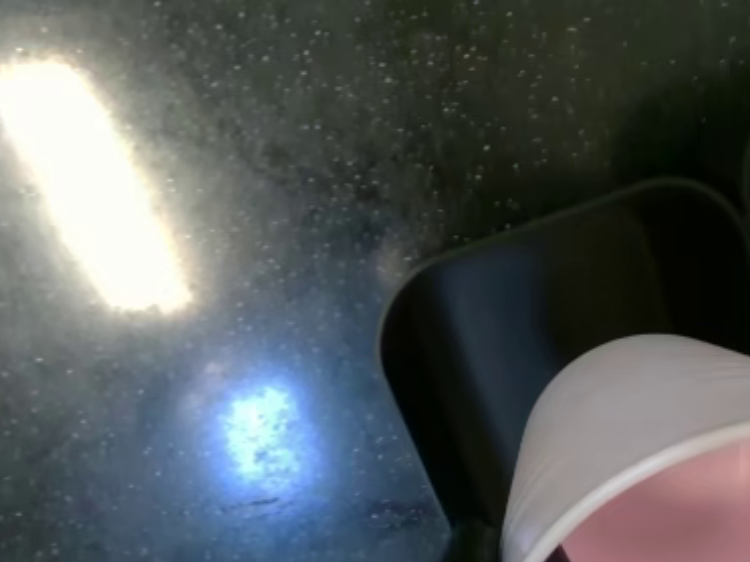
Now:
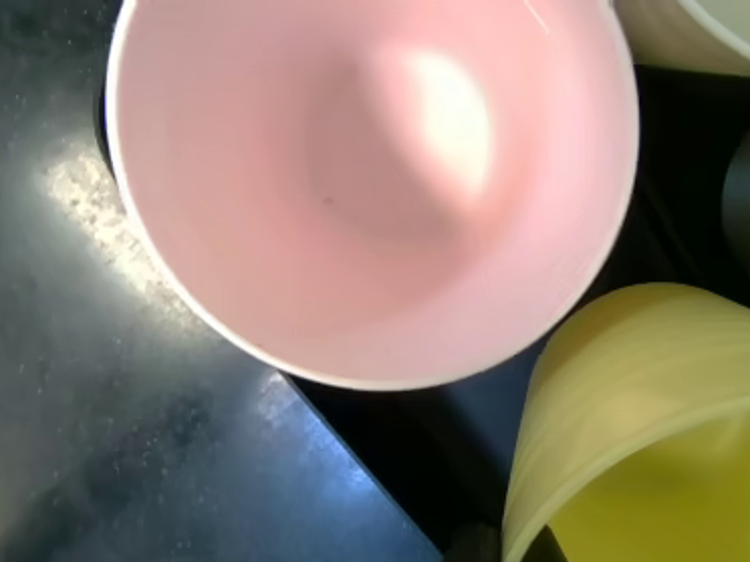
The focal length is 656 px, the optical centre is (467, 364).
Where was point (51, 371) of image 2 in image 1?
[176, 457]
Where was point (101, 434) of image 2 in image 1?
[204, 523]
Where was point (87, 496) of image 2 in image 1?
out of view
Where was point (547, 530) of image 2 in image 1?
on the gripper
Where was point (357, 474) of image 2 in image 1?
out of view
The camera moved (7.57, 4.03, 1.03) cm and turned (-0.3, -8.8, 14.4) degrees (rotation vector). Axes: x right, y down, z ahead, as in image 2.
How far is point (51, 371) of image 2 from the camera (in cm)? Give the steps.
In image 1: (176, 457)
Lens distortion: small
Without the rotation = (176, 457) rotated by (0.3, 8.8, -14.4) degrees = (318, 503)
Shift in x = 318 - 51 = 267 px
Pixels from centre = 318 - 467 = -149 px
Depth = (focal length * move right - pixels from centre * move ahead) / shift = (656 * 7.57 - (-149) * 1.03) / 267 = (4965.92 - (-153.47)) / 267 = 5119.39 / 267 = 19.2 cm
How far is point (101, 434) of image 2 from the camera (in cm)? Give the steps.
In image 1: (204, 523)
Lens distortion: small
Without the rotation = (204, 523) rotated by (0.3, 8.8, -14.4) degrees = (359, 558)
Shift in x = 359 - 101 = 258 px
Pixels from centre = 359 - 467 = -108 px
Depth = (focal length * move right - pixels from centre * move ahead) / shift = (656 * 7.57 - (-108) * 1.03) / 258 = (4965.92 - (-111.24)) / 258 = 5077.16 / 258 = 19.7 cm
